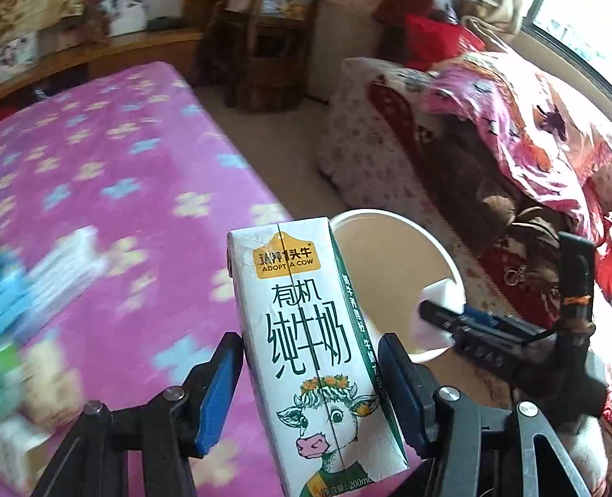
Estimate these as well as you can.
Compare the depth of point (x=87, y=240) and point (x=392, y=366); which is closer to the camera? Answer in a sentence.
I'd say point (x=392, y=366).
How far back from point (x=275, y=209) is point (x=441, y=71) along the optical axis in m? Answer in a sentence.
My estimate is 0.252 m.
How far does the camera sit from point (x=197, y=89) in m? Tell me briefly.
About 1.395 m.
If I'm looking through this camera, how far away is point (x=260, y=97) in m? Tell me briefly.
Around 1.266 m.
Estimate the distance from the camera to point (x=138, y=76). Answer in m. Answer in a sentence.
That's 0.476 m.
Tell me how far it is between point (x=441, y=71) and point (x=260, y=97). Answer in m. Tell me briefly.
0.949 m
